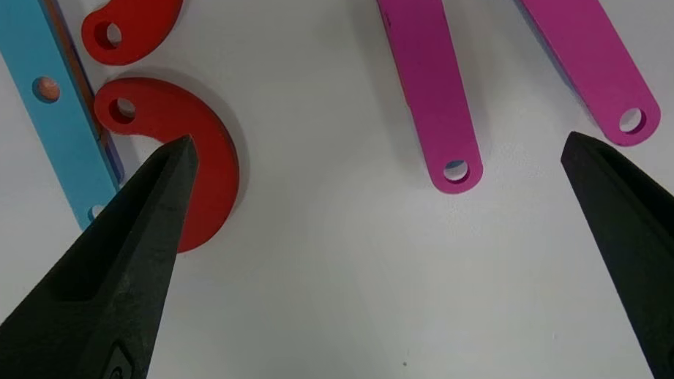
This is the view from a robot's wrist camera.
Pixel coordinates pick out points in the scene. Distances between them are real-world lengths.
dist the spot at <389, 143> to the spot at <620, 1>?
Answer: 9.4 centimeters
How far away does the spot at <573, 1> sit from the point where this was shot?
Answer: 14.8 centimeters
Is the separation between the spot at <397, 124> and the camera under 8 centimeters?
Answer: no
